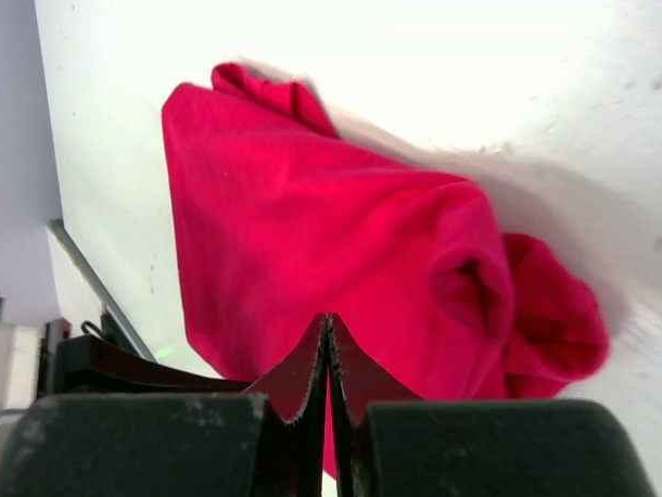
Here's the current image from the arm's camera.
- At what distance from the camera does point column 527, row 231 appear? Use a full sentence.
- Measured from the camera, point column 527, row 231 is 16.5 centimeters away.
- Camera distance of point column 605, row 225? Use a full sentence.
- Looking through the camera, point column 605, row 225 is about 14.6 centimeters away.
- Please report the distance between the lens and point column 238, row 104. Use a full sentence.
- Along the camera's viewing axis, point column 238, row 104 is 22.4 centimeters out.
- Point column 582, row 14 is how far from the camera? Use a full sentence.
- The camera sees point column 582, row 14 at a depth of 13.3 centimeters.
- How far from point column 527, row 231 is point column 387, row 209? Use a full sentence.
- The Euclidean distance from point column 387, row 209 to point column 527, row 231 measures 5.5 centimeters.
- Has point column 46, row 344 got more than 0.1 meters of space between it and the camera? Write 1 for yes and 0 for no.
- 1
